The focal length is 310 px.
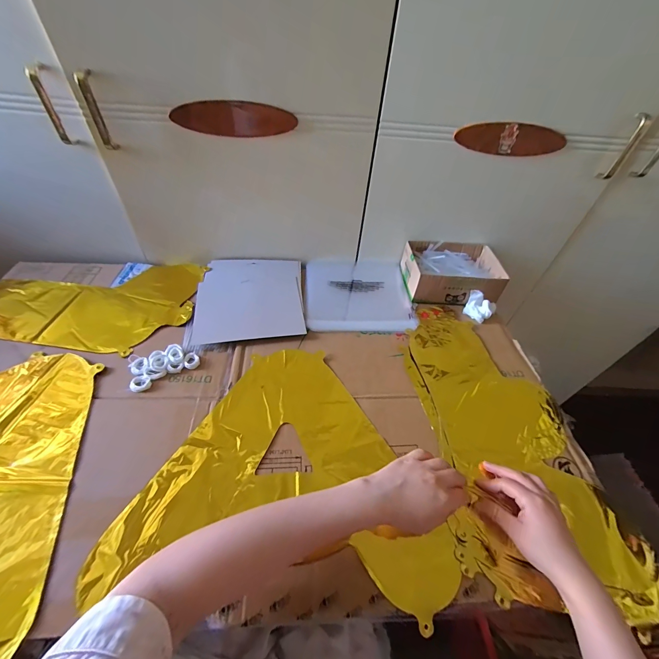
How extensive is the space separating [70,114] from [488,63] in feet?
2.42

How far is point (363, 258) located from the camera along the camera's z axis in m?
0.72

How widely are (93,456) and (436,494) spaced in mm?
430

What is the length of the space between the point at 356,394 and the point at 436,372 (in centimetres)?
14.5

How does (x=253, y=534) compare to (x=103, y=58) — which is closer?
(x=253, y=534)

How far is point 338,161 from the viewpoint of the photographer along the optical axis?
22.78 inches

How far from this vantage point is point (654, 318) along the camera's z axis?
99.0 cm

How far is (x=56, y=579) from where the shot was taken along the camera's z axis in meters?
0.32

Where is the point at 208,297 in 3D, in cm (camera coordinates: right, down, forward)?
(-23.4, -6.3, 60.3)

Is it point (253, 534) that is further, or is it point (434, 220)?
point (434, 220)

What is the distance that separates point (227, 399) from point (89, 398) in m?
0.20

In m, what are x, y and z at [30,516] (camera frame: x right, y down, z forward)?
(-0.340, 0.212, 0.355)

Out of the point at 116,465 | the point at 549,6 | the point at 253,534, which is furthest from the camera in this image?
the point at 549,6

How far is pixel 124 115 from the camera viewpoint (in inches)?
19.58

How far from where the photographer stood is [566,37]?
52.9 centimetres

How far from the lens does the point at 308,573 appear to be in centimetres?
34.2

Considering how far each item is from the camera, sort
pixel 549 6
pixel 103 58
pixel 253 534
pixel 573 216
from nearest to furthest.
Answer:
1. pixel 253 534
2. pixel 103 58
3. pixel 549 6
4. pixel 573 216

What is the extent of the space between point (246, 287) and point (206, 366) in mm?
189

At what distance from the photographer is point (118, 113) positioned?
493mm

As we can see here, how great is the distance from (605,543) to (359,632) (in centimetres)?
34.8

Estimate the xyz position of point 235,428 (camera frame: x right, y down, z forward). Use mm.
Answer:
(-131, 139, 438)

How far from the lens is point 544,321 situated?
1343 mm

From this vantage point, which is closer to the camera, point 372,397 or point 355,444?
point 355,444
